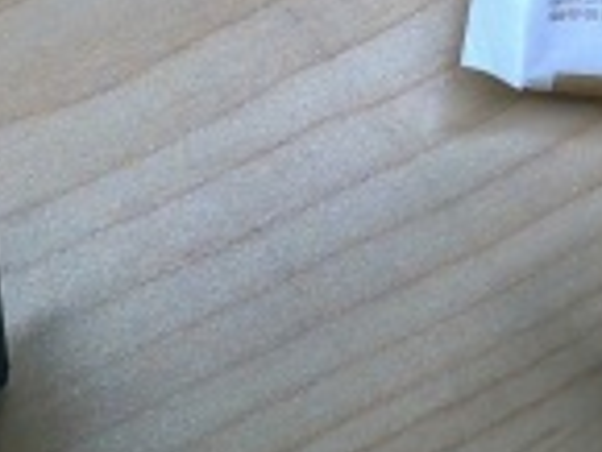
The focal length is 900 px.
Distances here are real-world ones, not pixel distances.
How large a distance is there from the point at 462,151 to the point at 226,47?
35mm

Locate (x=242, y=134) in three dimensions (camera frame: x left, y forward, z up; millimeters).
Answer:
(8, 117, 12)

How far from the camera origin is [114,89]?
11.9 cm

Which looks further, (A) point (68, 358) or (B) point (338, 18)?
(B) point (338, 18)

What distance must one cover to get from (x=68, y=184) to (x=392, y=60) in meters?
0.046

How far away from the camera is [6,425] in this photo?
0.098 metres

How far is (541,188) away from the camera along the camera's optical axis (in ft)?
0.380

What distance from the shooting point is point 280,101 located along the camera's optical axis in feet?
0.393

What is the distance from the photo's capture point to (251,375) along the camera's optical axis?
0.102 metres

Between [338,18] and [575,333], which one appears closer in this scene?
[575,333]

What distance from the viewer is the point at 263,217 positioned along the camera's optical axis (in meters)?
0.112

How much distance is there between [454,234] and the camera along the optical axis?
0.112 meters

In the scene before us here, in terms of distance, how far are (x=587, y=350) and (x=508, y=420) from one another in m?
0.013

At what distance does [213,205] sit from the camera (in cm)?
11.2

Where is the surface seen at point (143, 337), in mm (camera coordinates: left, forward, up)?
(18, 103, -13)

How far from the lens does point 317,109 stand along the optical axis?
12.0 cm

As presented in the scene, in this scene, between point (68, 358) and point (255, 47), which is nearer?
point (68, 358)

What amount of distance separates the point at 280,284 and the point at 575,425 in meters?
0.037

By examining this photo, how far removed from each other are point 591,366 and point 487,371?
0.040 feet

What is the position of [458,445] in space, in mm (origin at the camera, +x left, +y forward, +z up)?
(-17, 100, -24)

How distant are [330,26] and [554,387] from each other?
0.057 metres
